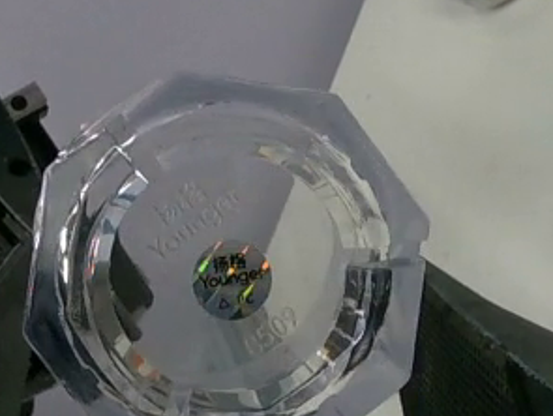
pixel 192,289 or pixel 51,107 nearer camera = pixel 192,289
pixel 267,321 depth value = 12.2 centimeters
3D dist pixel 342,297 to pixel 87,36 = 59.8 centimeters
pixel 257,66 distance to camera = 71.9 centimeters
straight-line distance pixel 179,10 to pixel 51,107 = 15.1 centimeters
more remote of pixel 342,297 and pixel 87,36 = pixel 87,36
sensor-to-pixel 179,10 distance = 67.4 centimeters
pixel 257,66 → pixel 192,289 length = 61.7 centimeters
